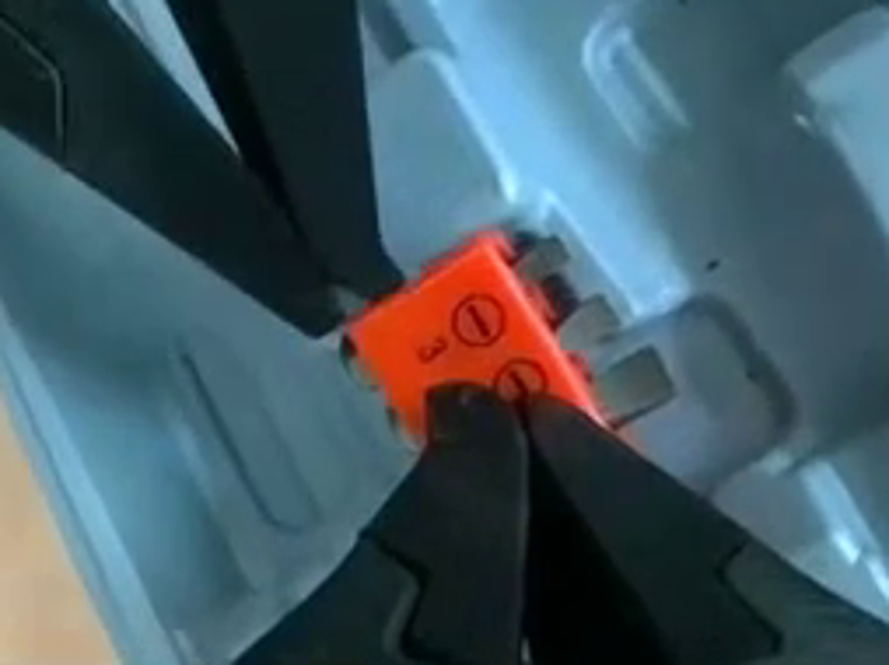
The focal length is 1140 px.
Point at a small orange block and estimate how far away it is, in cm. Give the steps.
Location: (474, 334)
Endpoints: (398, 421), (551, 323)
Span in pixels = sqrt((551 - 398)^2 + (421 - 323)^2) = 182 px
Real span ≈ 1.8 cm
Depth = focal length * real span / span in pixels = 1140 * 1.8 / 182 = 11.3 cm
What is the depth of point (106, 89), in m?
0.09
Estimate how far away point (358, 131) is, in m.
0.10
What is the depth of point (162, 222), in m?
0.10
